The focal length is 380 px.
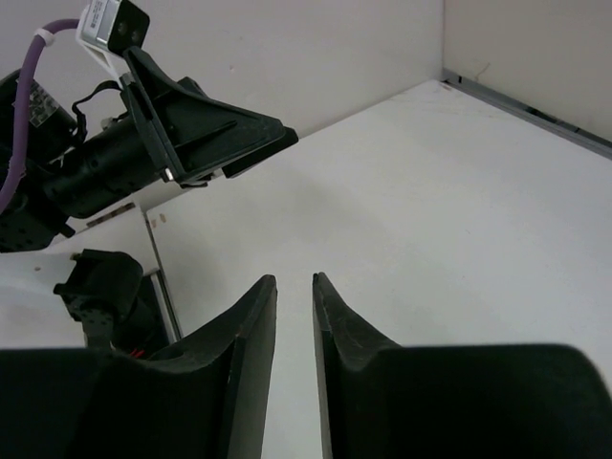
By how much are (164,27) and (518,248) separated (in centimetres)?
61.6

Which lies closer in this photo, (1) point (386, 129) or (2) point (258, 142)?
(2) point (258, 142)

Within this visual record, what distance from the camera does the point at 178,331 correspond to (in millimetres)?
526

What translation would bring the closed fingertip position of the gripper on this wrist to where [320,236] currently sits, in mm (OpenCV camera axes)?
(26, -12, 449)

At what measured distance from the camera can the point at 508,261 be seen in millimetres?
503

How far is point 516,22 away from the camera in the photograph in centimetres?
67.1

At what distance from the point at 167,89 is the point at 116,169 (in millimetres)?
82

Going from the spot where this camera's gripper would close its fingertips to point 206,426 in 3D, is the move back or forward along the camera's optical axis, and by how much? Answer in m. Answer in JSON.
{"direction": "back", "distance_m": 0.087}

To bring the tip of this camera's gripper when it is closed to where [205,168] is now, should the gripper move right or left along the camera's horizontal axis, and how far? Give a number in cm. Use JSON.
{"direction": "left", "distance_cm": 6.9}

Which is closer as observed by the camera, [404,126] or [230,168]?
[230,168]

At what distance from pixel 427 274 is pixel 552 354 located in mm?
501

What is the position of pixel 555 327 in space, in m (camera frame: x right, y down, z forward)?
(0.285, 0.110, 0.431)

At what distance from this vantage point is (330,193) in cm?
66.4

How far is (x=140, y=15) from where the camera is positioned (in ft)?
0.94

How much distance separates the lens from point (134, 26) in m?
0.28

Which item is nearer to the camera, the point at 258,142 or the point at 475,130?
the point at 258,142

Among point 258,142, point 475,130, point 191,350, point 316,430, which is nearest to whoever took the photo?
point 191,350

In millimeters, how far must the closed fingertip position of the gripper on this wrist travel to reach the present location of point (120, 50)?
237

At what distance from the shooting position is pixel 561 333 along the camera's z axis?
426 millimetres

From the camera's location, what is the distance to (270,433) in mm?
411

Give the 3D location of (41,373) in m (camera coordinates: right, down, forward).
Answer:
(-0.023, 0.012, 0.032)

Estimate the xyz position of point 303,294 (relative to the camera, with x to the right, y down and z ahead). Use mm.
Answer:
(-6, 86, 528)

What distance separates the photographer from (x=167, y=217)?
0.71m

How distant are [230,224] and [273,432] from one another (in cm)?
35.5

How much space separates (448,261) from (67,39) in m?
0.63

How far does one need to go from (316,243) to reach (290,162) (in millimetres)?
233

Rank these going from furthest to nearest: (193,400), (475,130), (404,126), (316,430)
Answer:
(404,126)
(475,130)
(316,430)
(193,400)
